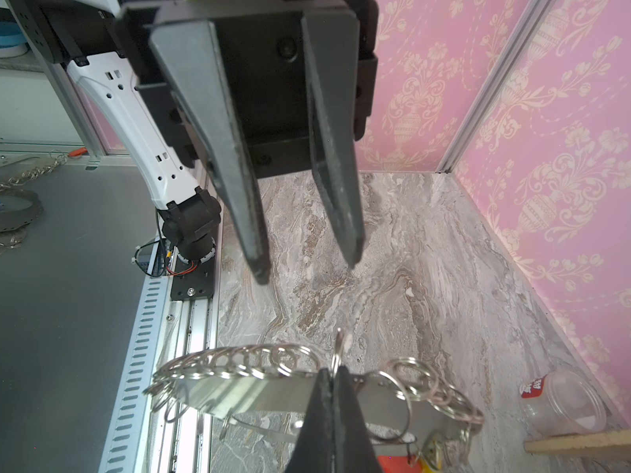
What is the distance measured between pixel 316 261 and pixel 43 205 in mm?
570

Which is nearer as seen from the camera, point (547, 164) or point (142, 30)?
point (142, 30)

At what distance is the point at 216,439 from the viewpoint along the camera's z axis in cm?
39.0

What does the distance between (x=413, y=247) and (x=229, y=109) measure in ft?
2.073

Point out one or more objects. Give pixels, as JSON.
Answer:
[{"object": "keyring", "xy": [338, 348]}]

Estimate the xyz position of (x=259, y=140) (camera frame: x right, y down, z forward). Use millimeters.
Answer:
(-26, -43, 128)

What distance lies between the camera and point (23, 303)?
1.524 ft

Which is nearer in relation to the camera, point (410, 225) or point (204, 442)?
point (204, 442)

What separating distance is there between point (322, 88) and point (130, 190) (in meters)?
0.695

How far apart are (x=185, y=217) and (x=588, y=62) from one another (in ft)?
2.743

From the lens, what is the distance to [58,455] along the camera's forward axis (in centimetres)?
36.3

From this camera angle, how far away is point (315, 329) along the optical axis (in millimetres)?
497

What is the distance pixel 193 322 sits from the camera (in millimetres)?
479

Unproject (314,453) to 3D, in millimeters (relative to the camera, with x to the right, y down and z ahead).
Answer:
(0, 46, 61)

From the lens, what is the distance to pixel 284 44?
0.104 meters

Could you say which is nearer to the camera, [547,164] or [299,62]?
[299,62]

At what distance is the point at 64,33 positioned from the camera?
313 millimetres

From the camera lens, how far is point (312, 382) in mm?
104
